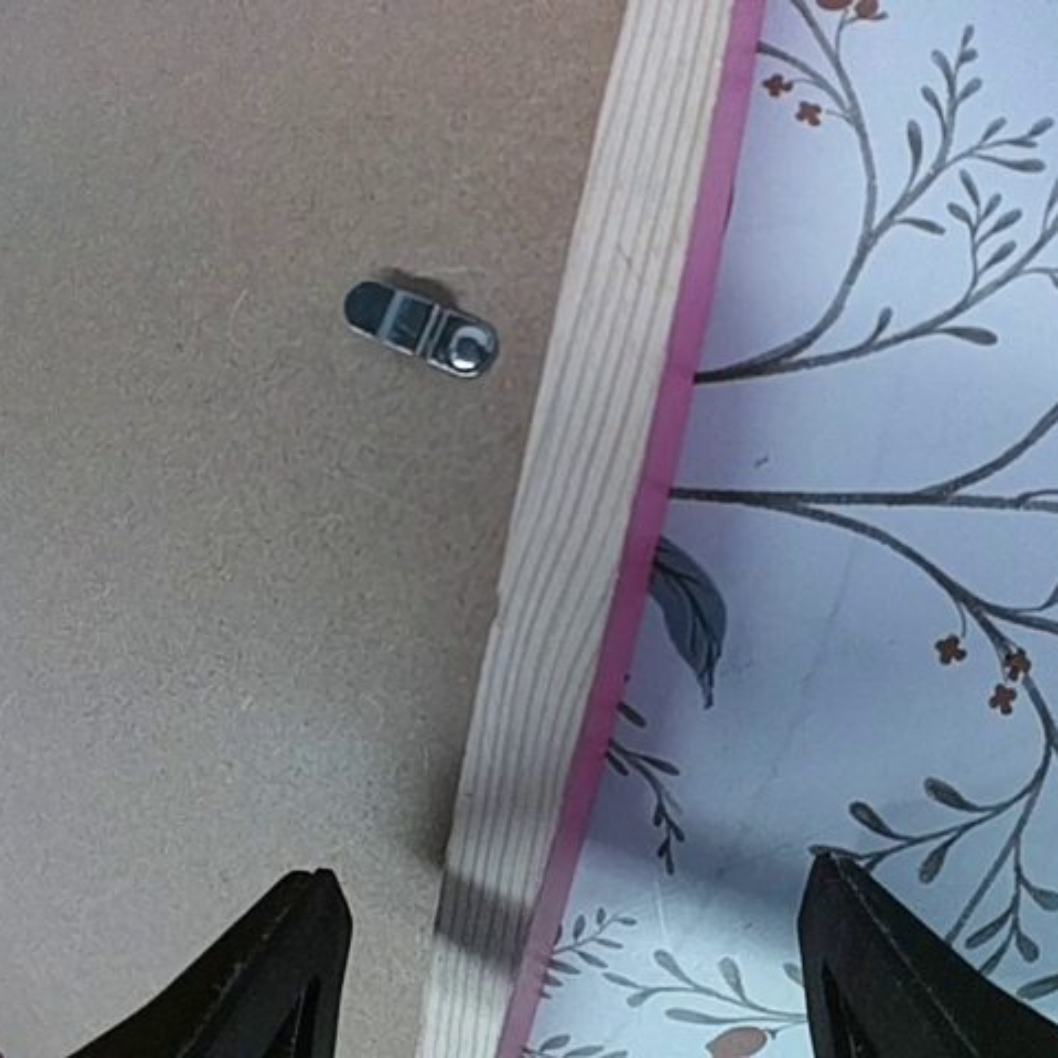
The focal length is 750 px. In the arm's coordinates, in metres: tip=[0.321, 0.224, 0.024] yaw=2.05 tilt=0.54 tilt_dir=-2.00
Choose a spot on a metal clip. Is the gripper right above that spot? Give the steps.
Metal clip: pixel (455, 342)
Spot straight below the gripper: (607, 857)
Error right in the image ~ -0.021 m
Error up in the image ~ 0.081 m
Image right, in the arm's axes = (cos(yaw), sin(yaw)) = (cos(2.05), sin(2.05)) = (-0.461, 0.887)
Image up, in the arm's axes = (-sin(yaw), cos(yaw)) = (-0.887, -0.461)
Move = error right * image right + error up * image up = -0.021 * (-0.461, 0.887) + 0.081 * (-0.887, -0.461) = (-0.062, -0.056) m
Goal = tip + move = (0.321, 0.224) + (-0.062, -0.056) = (0.259, 0.168) m
Length of the move = sqrt((-0.062)**2 + (-0.056)**2) = 0.084 m
Lined up (within 0.02 m)? 0.084 >= 0.02, so no
